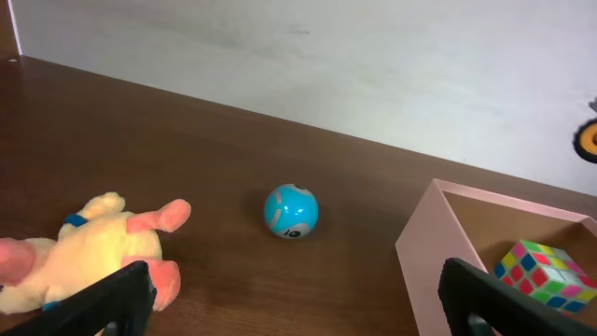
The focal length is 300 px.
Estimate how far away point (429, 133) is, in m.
0.621
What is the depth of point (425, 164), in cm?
59.7
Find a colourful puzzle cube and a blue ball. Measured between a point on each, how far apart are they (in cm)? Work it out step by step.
Colourful puzzle cube: at (537, 269), depth ≈ 31.1 cm
Blue ball: at (291, 211), depth ≈ 31.0 cm
Offset across the image ≈ 26.3 cm
Depth offset = 31.1 − 31.0 = 0.1 cm
Distance = √(offset across the image² + depth offset²) = √(26.3² + 0.1²) = 26.3 cm
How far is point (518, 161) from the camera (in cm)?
64.1
